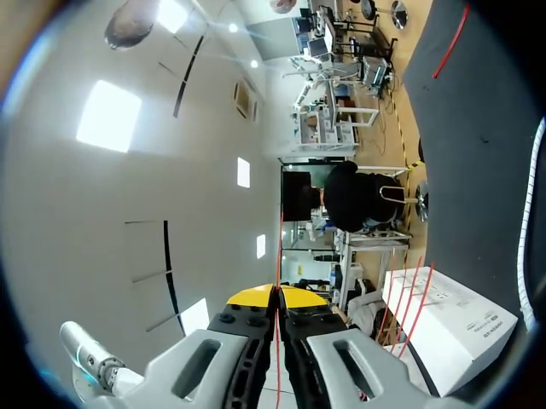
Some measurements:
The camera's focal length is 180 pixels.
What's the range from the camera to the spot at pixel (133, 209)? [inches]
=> Depth: 51.5 in.
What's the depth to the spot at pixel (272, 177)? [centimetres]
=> Depth: 566.8 cm.
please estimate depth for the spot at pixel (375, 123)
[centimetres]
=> The spot at pixel (375, 123) sits about 245.2 cm away.
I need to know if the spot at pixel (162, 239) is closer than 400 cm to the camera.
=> Yes
